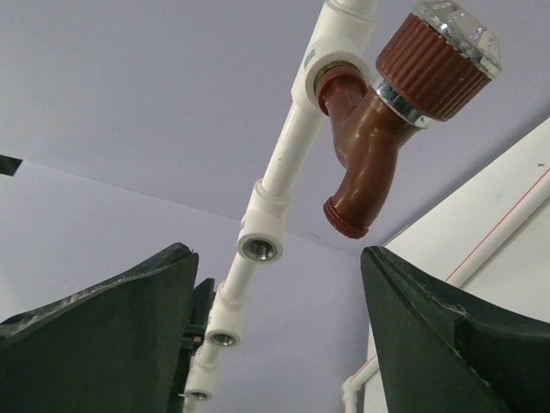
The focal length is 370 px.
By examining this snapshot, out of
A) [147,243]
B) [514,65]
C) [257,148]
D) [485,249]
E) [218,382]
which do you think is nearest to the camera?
[514,65]

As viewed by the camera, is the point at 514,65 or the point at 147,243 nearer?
the point at 514,65

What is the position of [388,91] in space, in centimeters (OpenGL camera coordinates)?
(4.2, 4.2, -13.3)

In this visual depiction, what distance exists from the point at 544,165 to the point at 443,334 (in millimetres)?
574

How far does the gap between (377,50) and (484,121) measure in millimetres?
215

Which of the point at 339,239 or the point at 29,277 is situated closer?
the point at 29,277

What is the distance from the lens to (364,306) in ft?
3.249

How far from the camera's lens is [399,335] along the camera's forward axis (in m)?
0.102

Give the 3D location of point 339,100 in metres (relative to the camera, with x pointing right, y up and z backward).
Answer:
(0.032, 0.051, -0.179)

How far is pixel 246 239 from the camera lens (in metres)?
0.297

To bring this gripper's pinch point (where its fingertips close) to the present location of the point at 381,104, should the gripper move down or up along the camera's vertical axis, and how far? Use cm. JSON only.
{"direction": "up", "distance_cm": 5.5}

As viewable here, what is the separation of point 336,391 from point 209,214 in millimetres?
536

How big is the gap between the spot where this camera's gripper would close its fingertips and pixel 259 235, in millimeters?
142

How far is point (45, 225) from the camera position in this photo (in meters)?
0.858

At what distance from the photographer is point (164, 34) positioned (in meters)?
0.555

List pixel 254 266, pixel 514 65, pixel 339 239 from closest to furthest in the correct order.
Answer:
pixel 254 266 → pixel 514 65 → pixel 339 239

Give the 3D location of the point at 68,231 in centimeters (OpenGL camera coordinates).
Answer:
(-47.9, -5.7, -86.7)

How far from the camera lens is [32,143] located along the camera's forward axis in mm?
842

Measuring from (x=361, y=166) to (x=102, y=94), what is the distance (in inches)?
26.18

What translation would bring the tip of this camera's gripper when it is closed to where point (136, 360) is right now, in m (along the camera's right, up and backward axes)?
(-0.035, -0.020, 0.059)

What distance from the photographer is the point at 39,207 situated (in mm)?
872

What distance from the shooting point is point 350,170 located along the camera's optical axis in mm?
145

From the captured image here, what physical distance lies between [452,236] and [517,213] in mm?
168

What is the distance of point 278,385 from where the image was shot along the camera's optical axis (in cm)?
84.2

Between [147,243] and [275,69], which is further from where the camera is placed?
[147,243]

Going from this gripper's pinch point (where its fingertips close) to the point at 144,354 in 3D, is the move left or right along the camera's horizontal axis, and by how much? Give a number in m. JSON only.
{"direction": "left", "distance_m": 0.035}

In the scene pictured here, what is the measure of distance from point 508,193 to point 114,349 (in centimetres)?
63.9
